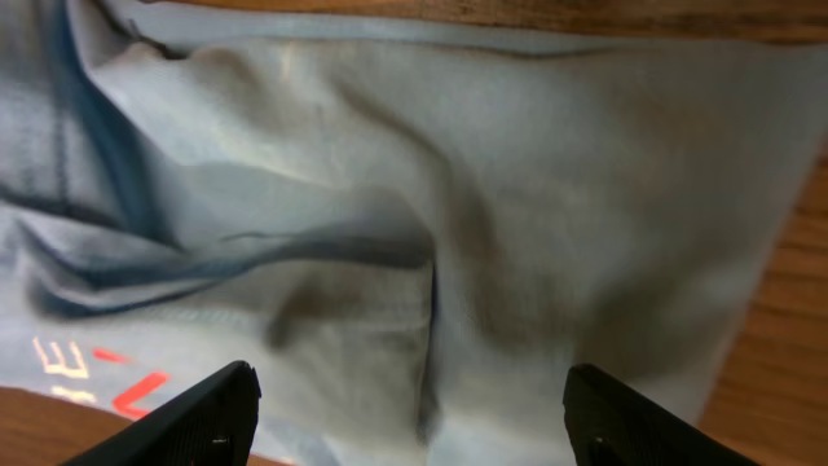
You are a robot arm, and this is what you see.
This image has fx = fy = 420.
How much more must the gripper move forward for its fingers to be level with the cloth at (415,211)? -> 45 millimeters
